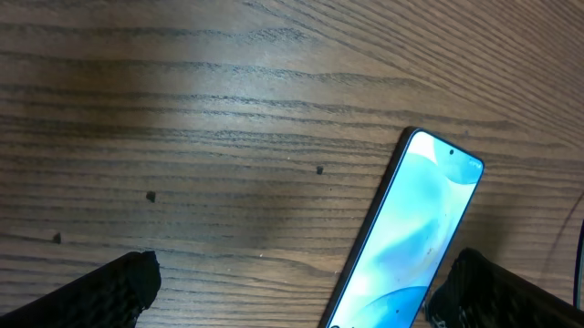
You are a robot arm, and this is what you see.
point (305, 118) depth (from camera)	6.4 inches
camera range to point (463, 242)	9.3 inches
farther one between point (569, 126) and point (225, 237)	point (569, 126)
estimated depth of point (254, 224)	6.5 inches
